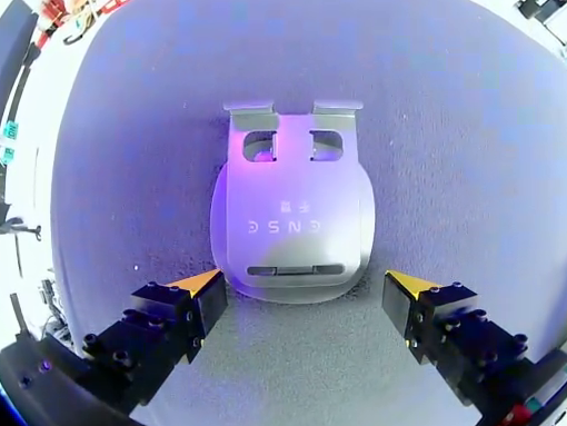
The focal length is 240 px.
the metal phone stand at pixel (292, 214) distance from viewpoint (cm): 9.8
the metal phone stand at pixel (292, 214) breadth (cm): 8.4
